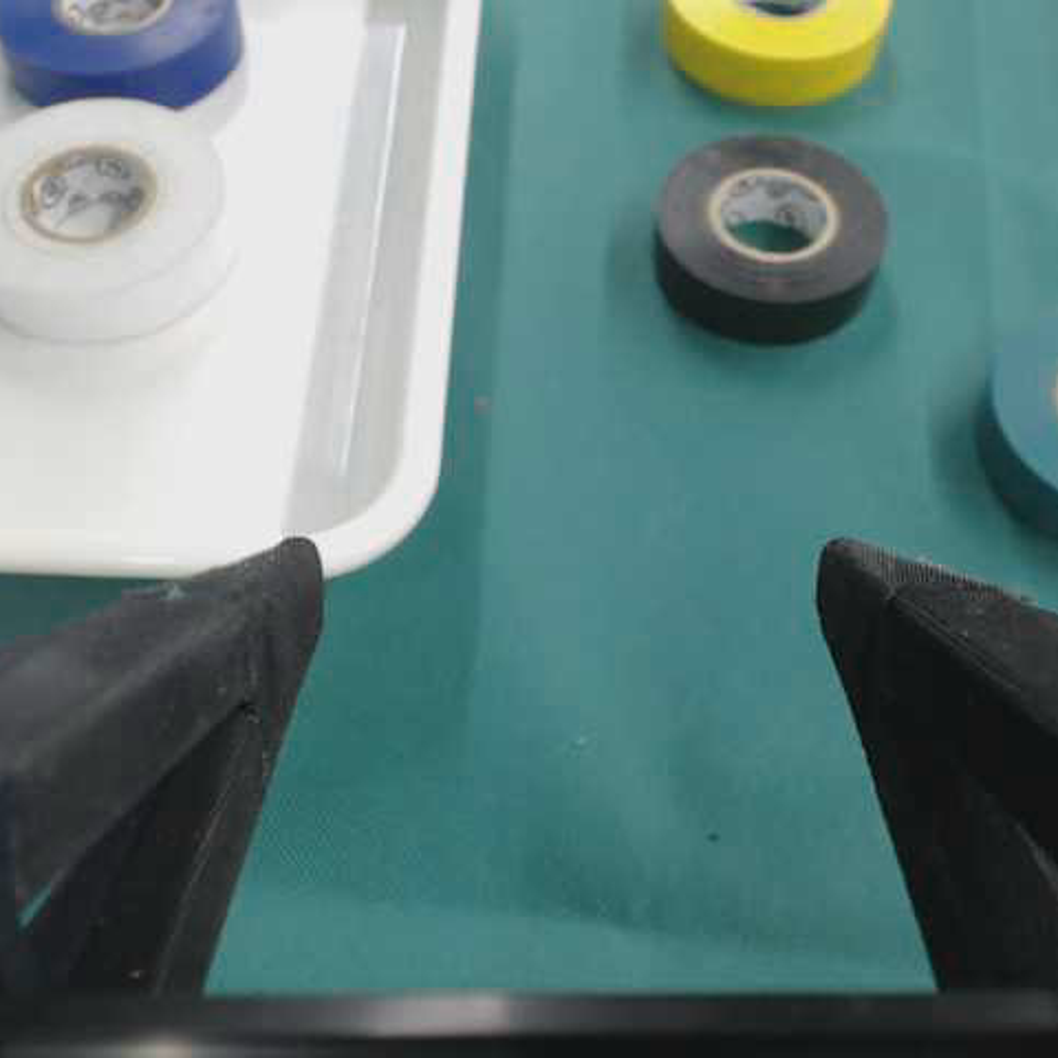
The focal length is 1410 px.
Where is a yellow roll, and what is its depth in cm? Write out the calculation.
Pixel: (772, 54)
Edges: (671, 52), (876, 52)
Span in the image = 876 − 671 = 205 px
Physical span ≈ 6.6 cm
Depth = focal length × physical span ÷ span in the image = 1410 × 6.6 ÷ 205 = 45.4 cm
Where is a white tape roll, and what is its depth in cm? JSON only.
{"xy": [87, 219], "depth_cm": 41.0}
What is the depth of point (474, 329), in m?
0.402
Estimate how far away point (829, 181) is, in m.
0.415
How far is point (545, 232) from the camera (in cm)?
42.5
